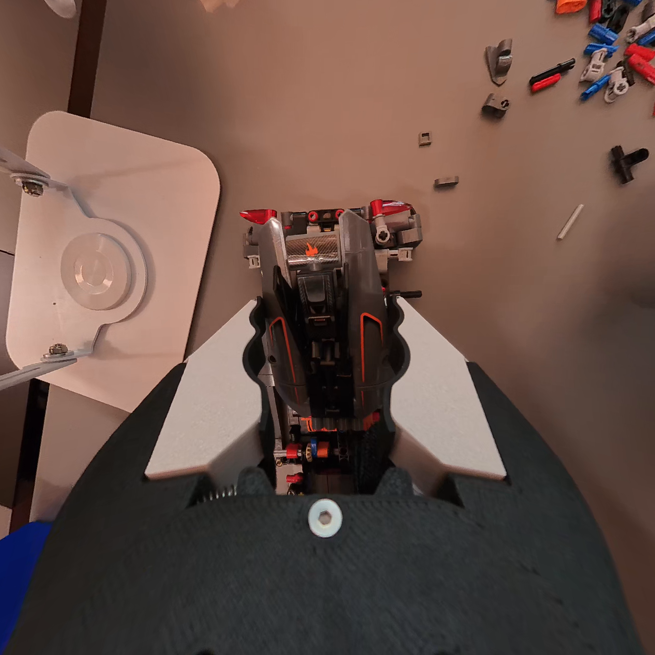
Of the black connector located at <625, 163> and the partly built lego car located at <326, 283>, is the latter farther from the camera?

no

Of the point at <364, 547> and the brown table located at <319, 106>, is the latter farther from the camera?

yes

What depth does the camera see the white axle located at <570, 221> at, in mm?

Somewhere near 184 mm.

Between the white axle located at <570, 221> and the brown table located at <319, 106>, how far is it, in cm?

About 19.0 cm apart.

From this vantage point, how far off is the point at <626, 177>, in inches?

Looks like 6.8 in.

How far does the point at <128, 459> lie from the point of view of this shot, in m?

The camera is 0.062 m from the point at <128, 459>.

